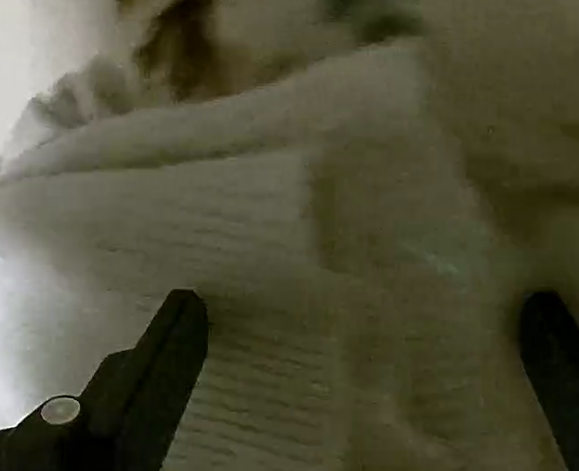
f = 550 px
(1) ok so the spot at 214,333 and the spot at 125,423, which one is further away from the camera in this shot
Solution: spot at 214,333
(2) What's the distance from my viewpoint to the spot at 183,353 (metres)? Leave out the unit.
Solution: 0.107
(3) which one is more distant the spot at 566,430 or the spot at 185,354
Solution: spot at 185,354
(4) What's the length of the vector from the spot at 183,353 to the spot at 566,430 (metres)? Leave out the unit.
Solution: 0.071
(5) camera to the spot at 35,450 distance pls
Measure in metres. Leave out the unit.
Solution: 0.072
